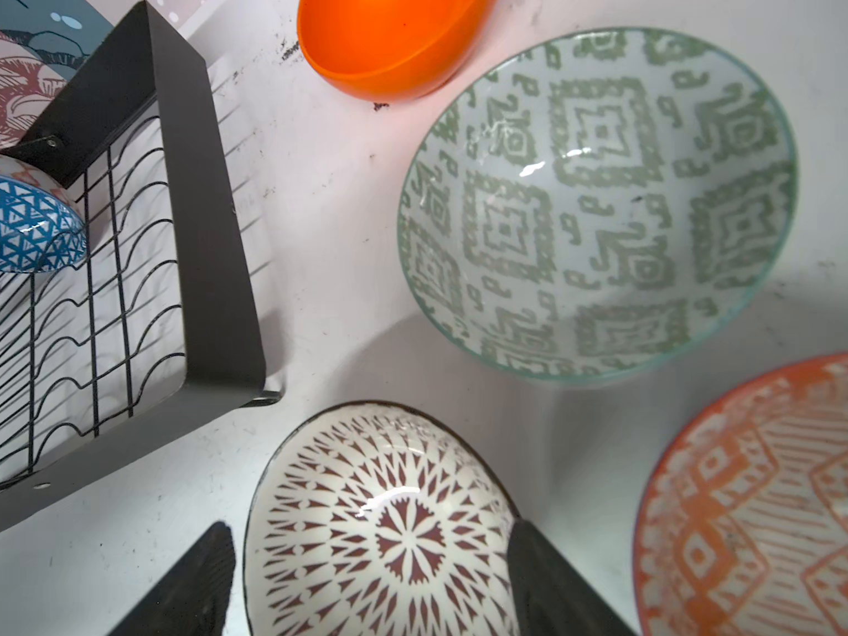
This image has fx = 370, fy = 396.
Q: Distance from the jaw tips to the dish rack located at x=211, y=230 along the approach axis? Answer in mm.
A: 154 mm from the fingertips.
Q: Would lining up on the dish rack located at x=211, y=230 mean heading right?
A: no
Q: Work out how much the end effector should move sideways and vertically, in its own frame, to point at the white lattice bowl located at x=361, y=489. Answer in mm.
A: The alignment correction needed for the white lattice bowl located at x=361, y=489 in the end effector's frame is 6 mm to the left and 58 mm down.
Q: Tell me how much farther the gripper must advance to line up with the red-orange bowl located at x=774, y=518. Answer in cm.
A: 2.1 cm more.
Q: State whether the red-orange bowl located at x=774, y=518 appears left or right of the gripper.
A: Right, I think.
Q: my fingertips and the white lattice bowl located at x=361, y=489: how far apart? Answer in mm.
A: The fingertips are 88 mm from the white lattice bowl located at x=361, y=489.
